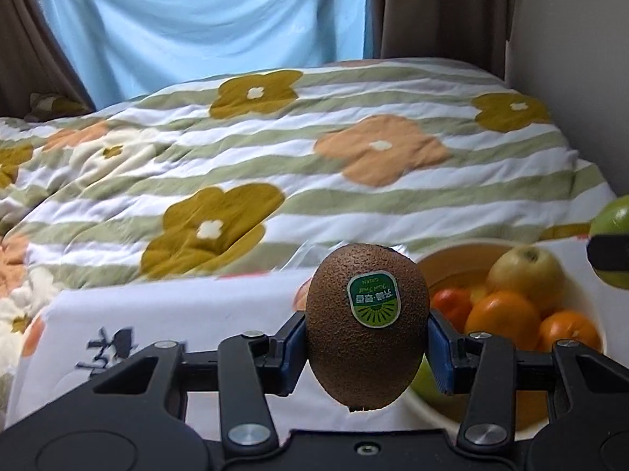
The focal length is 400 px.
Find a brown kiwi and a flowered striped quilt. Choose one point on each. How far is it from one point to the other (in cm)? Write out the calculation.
Brown kiwi: at (367, 332), depth ≈ 12.5 cm
Flowered striped quilt: at (208, 177), depth ≈ 83.6 cm
Difference in the image plane ≈ 38.1 cm
Depth difference = 83.6 − 12.5 = 71.1 cm
Total distance = √(difference in the image plane² + depth difference²) = √(38.1² + 71.1²) = 80.7 cm
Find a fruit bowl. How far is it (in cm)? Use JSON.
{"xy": [462, 264], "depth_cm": 38.0}
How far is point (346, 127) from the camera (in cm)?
95.9
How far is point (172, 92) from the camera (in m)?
1.134
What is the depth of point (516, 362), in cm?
9.2
